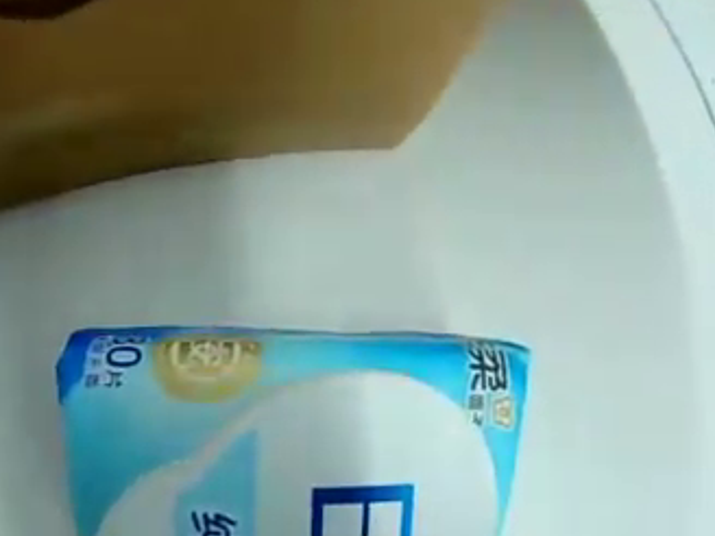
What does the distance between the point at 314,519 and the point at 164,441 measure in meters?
0.029

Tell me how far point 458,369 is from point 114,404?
0.063 metres

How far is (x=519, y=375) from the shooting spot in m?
0.087

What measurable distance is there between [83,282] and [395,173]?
101mm

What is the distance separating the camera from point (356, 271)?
135 millimetres

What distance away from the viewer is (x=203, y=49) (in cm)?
7.9

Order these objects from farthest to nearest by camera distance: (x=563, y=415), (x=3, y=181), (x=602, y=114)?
(x=602, y=114) > (x=563, y=415) > (x=3, y=181)

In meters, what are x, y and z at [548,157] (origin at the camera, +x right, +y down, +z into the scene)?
(0.072, -0.044, 0.160)

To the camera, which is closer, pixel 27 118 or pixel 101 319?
pixel 27 118

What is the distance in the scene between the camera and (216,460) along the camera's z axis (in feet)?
0.215

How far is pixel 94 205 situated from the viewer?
0.125m

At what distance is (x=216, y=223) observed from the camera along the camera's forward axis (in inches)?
5.15

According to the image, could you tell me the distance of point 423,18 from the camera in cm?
8.0

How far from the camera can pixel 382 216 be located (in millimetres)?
140

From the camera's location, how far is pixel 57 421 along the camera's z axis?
0.353 feet

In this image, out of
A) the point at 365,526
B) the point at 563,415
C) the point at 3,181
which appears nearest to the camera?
the point at 365,526

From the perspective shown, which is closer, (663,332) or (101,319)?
(101,319)

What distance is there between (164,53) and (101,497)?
0.084 meters

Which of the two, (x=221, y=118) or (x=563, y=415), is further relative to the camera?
(x=563, y=415)

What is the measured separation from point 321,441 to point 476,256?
9.2 centimetres

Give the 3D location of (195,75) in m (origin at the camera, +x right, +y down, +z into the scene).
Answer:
(-0.031, -0.043, 0.087)

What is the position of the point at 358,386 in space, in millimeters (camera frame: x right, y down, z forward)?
(0, 19, 74)

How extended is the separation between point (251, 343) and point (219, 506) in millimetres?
29
